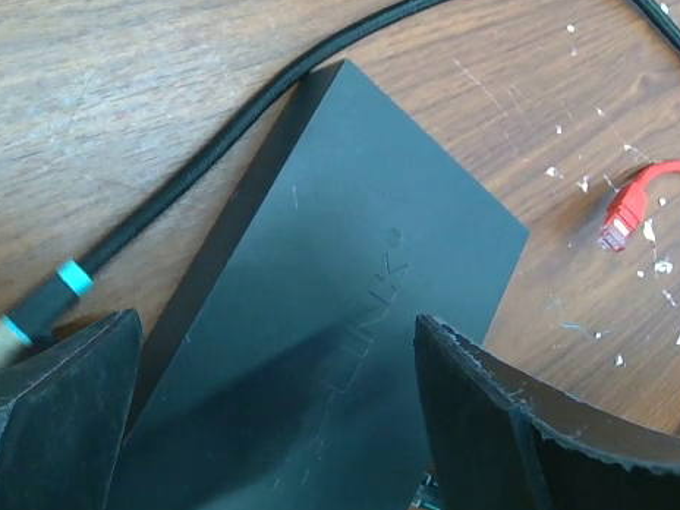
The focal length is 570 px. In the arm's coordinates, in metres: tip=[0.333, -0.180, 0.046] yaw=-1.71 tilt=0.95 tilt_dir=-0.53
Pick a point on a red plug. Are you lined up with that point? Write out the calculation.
Red plug: at (625, 219)
Going straight down, the gripper lands at: (259, 321)
Offset right in the picture ≈ 0.177 m
Offset up in the picture ≈ 0.033 m
Picture right, in the arm's axes = (cos(yaw), sin(yaw)) = (cos(-1.71), sin(-1.71)) = (-0.139, -0.990)
Picture up, in the arm's axes = (-sin(yaw), cos(yaw)) = (0.990, -0.139)
Move = offset right × picture right + offset up × picture up = 0.177 × (-0.139, -0.990) + 0.033 × (0.990, -0.139) = (0.008, -0.180) m
New position = tip + move = (0.333, -0.180) + (0.008, -0.180) = (0.341, -0.360) m
Distance to move = √(0.008² + (-0.180)²) = 0.180 m
Lined up (within 0.02 m)? 0.180 ≥ 0.02, so no
